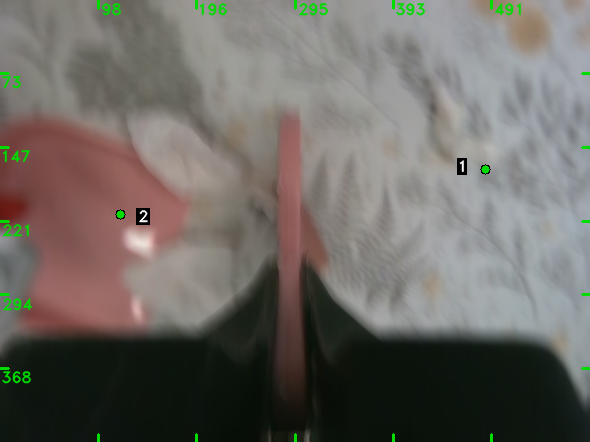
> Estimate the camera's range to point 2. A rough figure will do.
258mm.
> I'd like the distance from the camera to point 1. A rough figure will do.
263mm.
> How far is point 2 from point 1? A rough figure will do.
266mm.
